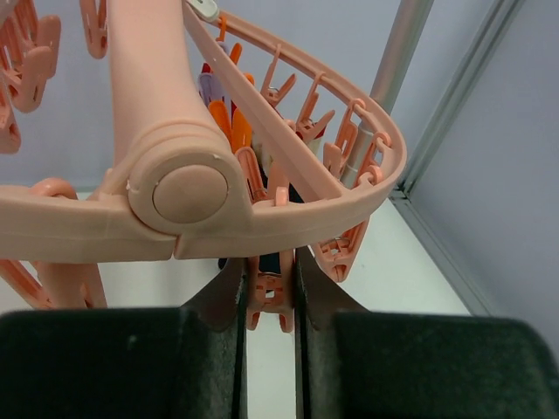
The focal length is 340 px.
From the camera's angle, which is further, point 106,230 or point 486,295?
point 486,295

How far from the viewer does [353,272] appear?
545mm

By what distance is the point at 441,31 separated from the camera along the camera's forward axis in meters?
0.571

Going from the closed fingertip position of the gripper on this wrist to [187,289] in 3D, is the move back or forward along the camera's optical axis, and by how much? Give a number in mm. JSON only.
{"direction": "forward", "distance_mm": 317}

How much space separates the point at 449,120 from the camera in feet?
2.210

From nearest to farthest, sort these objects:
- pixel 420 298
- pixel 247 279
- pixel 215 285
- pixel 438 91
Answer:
1. pixel 215 285
2. pixel 247 279
3. pixel 420 298
4. pixel 438 91

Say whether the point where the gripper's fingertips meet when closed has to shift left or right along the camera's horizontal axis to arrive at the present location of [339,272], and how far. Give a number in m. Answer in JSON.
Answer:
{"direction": "right", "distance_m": 0.037}

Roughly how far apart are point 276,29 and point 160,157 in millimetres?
497

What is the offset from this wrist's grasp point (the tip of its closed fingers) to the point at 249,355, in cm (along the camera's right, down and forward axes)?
(-3.4, 15.6, 26.4)

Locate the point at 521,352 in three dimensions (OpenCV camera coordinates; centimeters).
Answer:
(2.3, 1.3, 3.2)

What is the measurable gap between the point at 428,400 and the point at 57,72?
1.847 feet

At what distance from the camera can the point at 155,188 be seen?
0.077m

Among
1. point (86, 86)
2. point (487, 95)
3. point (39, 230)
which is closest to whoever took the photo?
point (39, 230)

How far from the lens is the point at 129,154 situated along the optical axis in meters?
0.079

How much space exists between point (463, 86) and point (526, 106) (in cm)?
12.3

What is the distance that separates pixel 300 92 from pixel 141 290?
1.284 ft

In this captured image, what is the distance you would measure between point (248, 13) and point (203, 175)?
0.478 m

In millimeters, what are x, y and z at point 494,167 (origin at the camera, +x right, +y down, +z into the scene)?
(375, -77, 594)

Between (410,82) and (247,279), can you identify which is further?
(410,82)

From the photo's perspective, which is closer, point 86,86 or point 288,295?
point 288,295

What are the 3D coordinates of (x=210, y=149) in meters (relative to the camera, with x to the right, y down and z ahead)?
(-0.015, -0.014, 0.076)

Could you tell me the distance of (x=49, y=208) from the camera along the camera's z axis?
73mm

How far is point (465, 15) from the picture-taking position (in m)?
0.561

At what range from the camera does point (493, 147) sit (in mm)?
596

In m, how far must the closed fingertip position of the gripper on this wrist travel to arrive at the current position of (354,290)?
0.400

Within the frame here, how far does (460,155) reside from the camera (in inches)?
26.03

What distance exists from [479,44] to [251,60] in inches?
15.83
